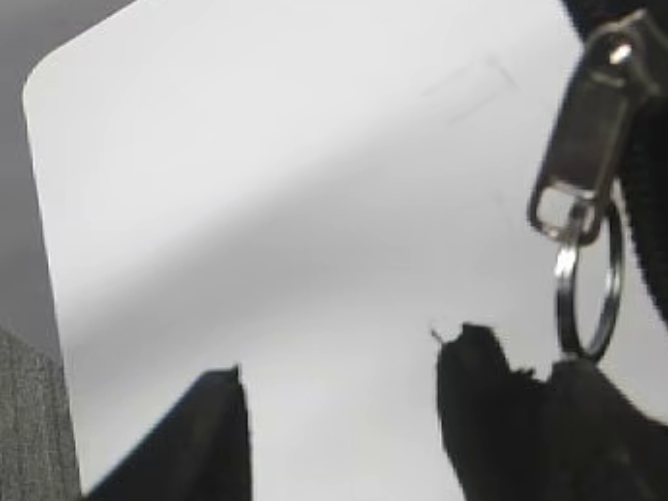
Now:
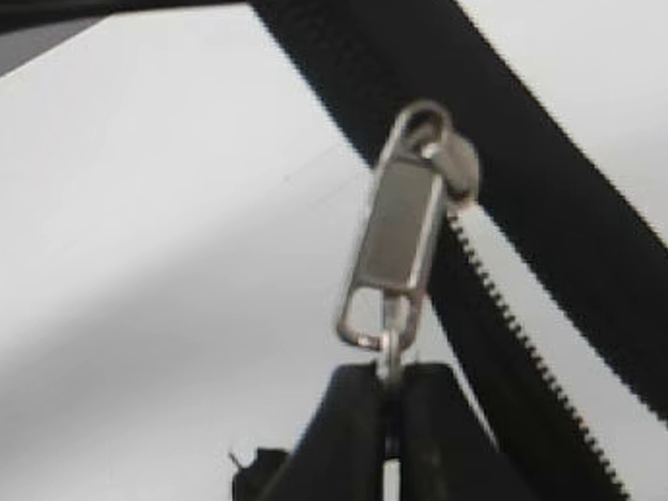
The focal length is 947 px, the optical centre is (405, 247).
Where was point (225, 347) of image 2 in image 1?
[367, 256]
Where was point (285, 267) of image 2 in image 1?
[425, 180]
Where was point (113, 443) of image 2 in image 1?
[260, 345]
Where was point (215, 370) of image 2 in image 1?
[357, 278]
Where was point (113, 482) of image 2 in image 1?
[260, 381]
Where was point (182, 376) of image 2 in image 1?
[325, 283]
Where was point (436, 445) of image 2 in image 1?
on the gripper
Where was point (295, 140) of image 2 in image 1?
[434, 53]
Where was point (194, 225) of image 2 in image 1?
[334, 138]
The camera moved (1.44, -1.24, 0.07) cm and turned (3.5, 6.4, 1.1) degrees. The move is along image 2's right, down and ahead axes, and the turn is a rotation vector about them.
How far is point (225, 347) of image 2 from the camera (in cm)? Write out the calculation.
Match in image 1: (367, 256)
Lens distortion: small
Without the rotation = (367, 256) rotated by (-3.5, -6.4, -1.1) degrees = (261, 316)
Shift in x = 261 - 225 = 36 px
Pixels from centre = 261 - 405 = -144 px
Depth = (focal length * move right - pixels from centre * move ahead) / shift = (947 * 1.44 - (-144) * 0.07) / 36 = (1363.68 - (-10.08)) / 36 = 1373.76 / 36 = 38.2 cm
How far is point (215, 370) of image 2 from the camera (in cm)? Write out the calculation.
Match in image 1: (357, 278)
Lens distortion: small
Without the rotation = (357, 278) rotated by (-3.5, -6.4, -1.1) degrees = (251, 339)
Shift in x = 251 - 215 = 36 px
Pixels from centre = 251 - 405 = -154 px
Depth = (focal length * move right - pixels from centre * move ahead) / shift = (947 * 1.44 - (-154) * 0.07) / 36 = (1363.68 - (-10.78)) / 36 = 1374.46 / 36 = 38.2 cm
